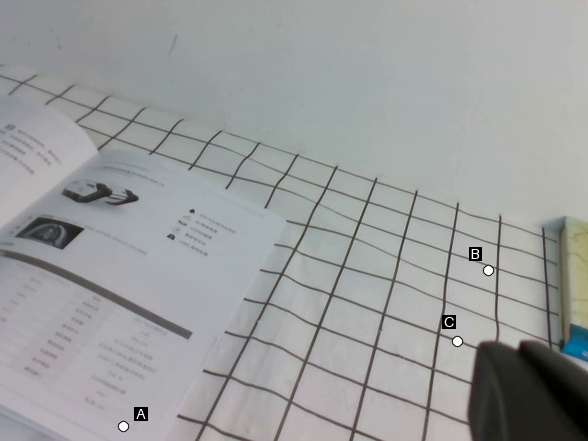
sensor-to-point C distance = 475 mm
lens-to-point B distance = 555 mm
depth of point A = 362 mm
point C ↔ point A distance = 275 mm
